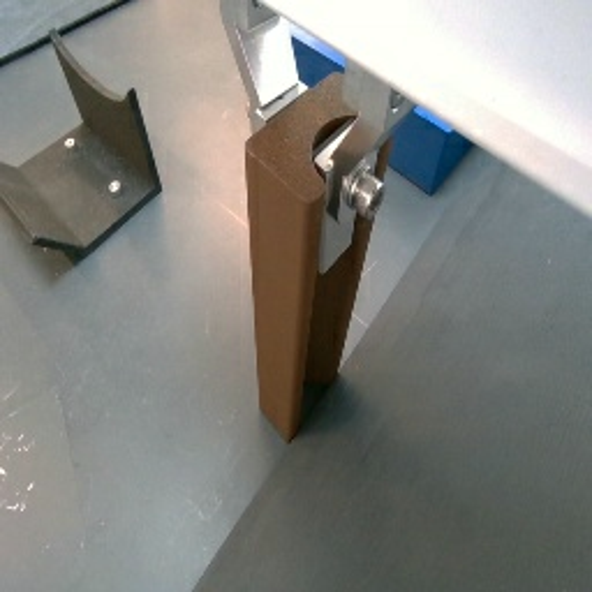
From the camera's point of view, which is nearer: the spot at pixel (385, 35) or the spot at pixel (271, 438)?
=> spot at pixel (385, 35)
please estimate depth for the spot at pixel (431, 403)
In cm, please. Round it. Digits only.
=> 16
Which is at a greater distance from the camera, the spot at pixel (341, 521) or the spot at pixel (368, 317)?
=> spot at pixel (368, 317)
